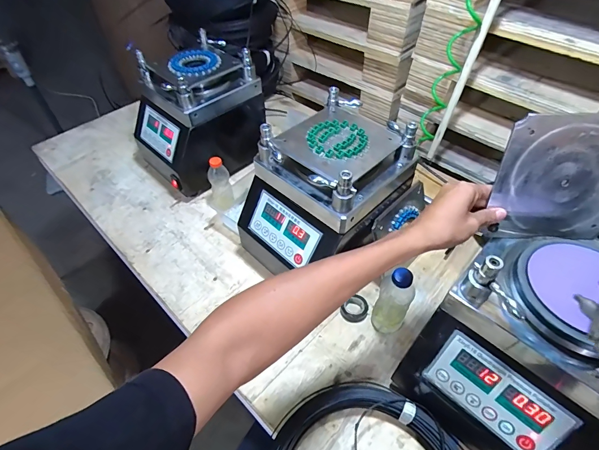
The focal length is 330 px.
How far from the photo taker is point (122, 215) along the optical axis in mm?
854

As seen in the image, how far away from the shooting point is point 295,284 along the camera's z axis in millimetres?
351

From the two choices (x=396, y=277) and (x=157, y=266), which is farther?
(x=157, y=266)

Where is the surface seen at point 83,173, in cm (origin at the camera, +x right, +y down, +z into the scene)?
(-66.2, -15.8, 102.4)

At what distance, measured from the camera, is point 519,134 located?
39.6cm

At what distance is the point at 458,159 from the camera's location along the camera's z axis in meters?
1.005

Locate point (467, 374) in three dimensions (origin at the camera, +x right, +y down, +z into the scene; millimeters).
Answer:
(222, 198, 443)

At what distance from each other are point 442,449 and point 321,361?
22.1cm

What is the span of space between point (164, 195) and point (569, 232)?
876 mm

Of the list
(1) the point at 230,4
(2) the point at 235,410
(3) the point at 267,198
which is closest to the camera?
(3) the point at 267,198

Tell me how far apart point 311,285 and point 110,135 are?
3.468 ft

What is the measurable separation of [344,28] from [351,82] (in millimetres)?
161

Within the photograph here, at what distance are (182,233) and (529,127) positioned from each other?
698mm

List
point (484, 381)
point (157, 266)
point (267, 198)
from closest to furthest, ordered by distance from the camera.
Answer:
1. point (484, 381)
2. point (267, 198)
3. point (157, 266)

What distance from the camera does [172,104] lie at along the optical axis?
30.37 inches

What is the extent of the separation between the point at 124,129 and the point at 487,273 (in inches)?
46.34

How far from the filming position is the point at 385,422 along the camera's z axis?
21.24 inches

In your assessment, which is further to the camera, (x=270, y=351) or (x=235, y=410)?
(x=235, y=410)

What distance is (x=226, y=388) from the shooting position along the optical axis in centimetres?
28.9

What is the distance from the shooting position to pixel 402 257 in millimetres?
397

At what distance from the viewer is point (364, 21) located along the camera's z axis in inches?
40.72

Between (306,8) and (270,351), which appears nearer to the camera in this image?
(270,351)

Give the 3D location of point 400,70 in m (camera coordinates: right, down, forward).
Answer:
(0.299, -0.456, 0.990)
